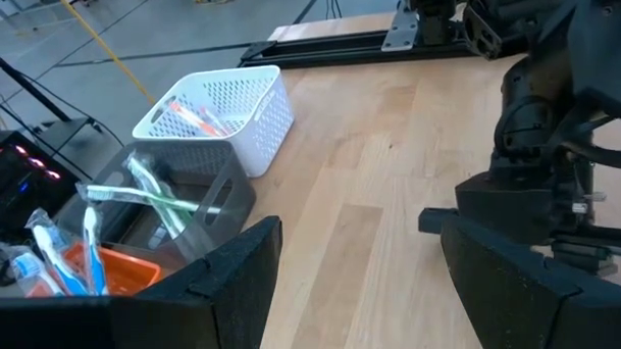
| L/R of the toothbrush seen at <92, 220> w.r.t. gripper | left |
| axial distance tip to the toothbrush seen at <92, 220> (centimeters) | 23.4 |
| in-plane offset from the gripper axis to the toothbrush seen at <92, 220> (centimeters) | left by 28.2, down by 12.9 |
